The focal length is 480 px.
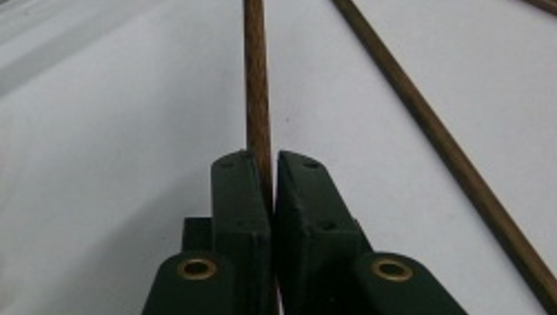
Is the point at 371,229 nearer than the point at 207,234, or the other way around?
the point at 207,234

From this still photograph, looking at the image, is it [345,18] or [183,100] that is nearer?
[183,100]

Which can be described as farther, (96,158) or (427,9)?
(427,9)

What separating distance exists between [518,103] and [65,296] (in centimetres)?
15.7

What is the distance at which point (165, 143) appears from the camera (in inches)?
5.59

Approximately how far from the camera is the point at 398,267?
2.89 inches

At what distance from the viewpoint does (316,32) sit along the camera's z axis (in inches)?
6.77

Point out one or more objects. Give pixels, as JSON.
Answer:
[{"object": "wooden chopstick", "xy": [256, 63]}]

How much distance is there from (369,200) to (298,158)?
0.054 metres

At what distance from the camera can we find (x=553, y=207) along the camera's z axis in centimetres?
15.8

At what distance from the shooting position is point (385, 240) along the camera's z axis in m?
0.142

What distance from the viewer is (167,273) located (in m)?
0.067

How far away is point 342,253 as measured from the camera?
0.077 meters

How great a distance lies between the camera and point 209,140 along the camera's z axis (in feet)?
0.477

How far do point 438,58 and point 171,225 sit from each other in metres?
0.110

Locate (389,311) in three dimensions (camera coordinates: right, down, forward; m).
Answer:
(0.014, 0.020, 0.063)

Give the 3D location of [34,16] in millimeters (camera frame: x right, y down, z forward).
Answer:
(-82, -47, 153)

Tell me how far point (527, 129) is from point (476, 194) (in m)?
0.035
